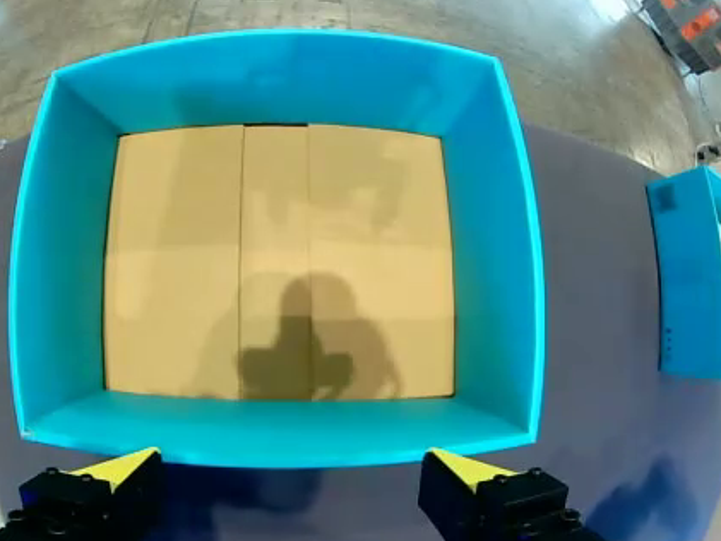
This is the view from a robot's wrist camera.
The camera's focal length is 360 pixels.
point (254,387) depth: 31.4cm
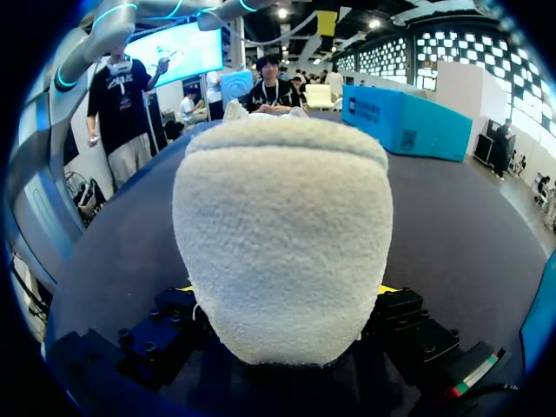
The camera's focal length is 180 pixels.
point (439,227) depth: 16.8cm
